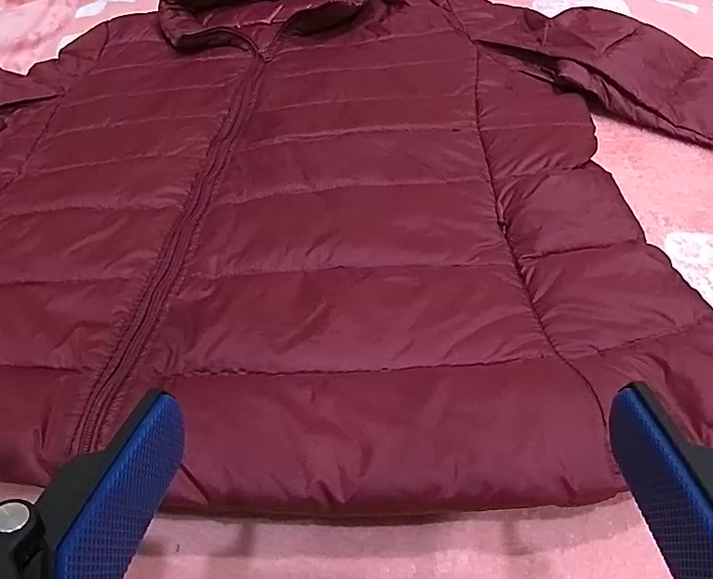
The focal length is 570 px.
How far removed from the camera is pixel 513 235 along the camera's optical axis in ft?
0.942

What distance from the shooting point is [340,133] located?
1.218ft

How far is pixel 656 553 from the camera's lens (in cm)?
17.9

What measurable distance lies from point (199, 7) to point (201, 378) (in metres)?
0.481

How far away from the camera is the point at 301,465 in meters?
0.196

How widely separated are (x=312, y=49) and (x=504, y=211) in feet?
0.930

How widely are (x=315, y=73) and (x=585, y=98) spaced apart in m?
0.220

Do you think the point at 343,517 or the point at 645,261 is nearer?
the point at 343,517

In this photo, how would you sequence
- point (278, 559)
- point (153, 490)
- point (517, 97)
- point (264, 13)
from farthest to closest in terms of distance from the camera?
point (264, 13), point (517, 97), point (278, 559), point (153, 490)

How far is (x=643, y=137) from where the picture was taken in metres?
0.366

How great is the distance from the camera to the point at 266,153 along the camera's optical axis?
1.196 ft

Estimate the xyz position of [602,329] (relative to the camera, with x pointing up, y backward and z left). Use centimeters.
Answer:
(-1.8, -23.2, -10.5)

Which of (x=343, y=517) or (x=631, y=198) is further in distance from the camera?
(x=631, y=198)

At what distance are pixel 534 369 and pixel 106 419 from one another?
0.557 ft

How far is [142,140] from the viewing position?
0.395 meters

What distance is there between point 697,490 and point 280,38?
0.523m

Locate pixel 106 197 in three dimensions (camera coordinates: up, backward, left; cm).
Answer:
(5.6, -34.3, 16.1)

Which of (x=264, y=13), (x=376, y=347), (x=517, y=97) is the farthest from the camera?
(x=264, y=13)

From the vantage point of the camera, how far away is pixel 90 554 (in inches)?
2.96

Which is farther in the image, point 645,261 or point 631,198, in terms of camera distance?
point 631,198

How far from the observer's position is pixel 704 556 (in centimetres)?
6.7

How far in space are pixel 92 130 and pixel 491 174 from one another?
0.314 m

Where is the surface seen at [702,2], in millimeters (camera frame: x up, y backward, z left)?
(346, -548, -420)
